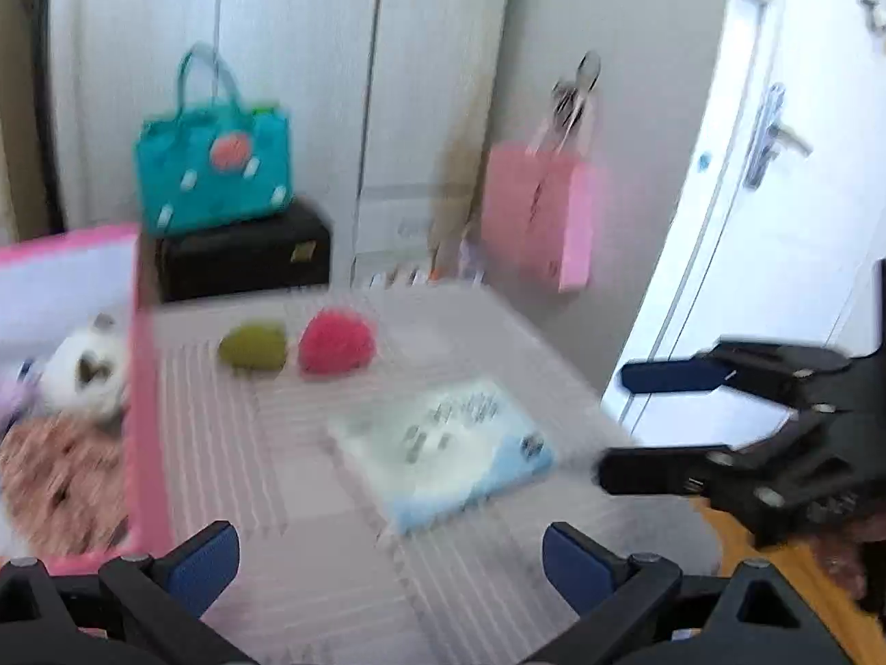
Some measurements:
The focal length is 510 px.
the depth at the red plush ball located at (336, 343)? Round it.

0.39 m

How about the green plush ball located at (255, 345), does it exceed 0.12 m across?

no

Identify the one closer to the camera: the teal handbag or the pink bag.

the teal handbag

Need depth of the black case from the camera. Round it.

0.92 m

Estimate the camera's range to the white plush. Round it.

0.27 m

